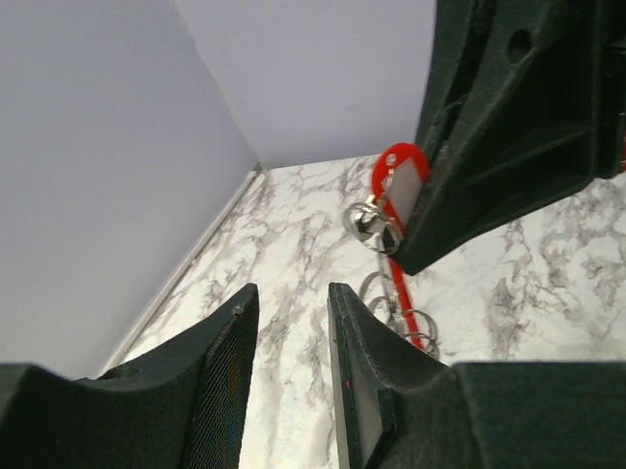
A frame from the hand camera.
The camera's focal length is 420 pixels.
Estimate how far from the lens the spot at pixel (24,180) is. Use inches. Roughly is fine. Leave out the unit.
21
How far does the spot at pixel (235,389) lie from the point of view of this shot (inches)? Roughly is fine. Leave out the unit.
4
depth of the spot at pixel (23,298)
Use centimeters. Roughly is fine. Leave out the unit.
54
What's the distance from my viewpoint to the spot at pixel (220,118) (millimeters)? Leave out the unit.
865
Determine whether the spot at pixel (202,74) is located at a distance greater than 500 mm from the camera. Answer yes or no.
yes
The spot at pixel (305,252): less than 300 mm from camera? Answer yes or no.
no
